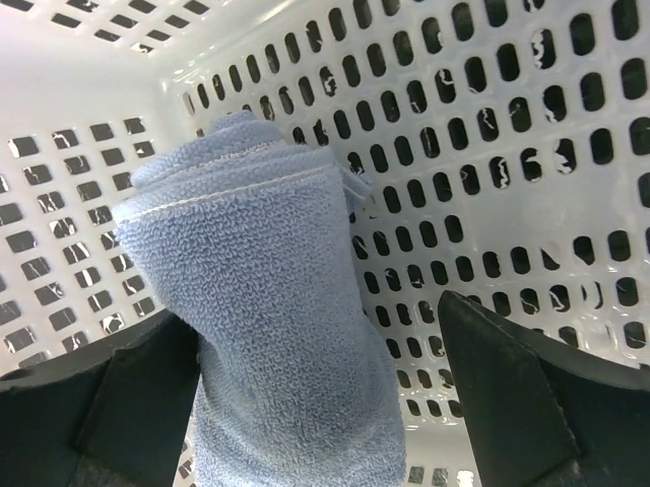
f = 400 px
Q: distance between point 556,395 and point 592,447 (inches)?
0.4 inches
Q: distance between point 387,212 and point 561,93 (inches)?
2.7 inches
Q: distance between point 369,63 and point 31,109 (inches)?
5.0 inches
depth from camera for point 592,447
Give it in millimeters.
64 millimeters
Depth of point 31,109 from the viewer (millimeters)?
150 millimeters
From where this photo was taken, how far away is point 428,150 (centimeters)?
14.2 centimeters
